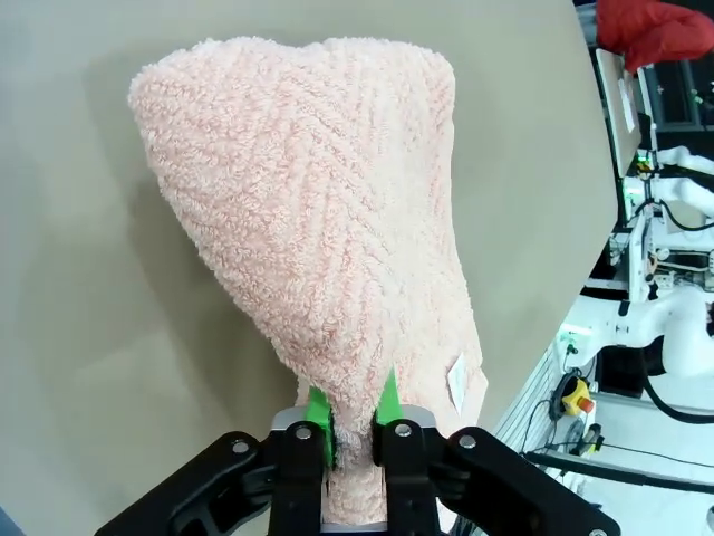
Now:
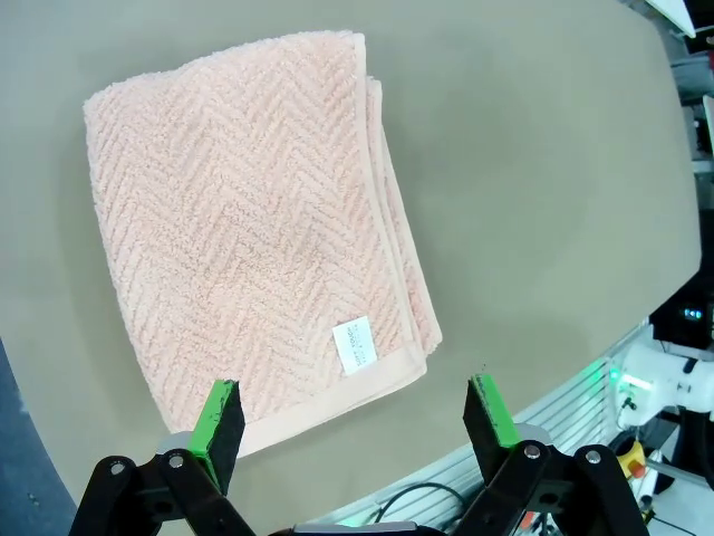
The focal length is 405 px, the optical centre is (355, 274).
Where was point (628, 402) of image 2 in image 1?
[570, 348]
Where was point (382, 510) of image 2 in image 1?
hidden
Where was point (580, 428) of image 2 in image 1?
[533, 379]
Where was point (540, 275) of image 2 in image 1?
[525, 262]
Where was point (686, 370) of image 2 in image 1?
[621, 312]
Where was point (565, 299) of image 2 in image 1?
[541, 279]
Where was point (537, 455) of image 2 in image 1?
on the gripper
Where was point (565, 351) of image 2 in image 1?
[543, 324]
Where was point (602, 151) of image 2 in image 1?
[554, 131]
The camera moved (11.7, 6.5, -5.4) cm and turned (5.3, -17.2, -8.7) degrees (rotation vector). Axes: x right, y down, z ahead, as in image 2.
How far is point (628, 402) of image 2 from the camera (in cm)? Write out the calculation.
Match in image 1: (570, 348)
Lens distortion: too large to triangulate
Depth by eye ≈ 74.5 cm
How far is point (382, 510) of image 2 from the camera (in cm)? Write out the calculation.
Match in image 1: hidden, so can't triangulate
Depth by eye ≈ 52.3 cm
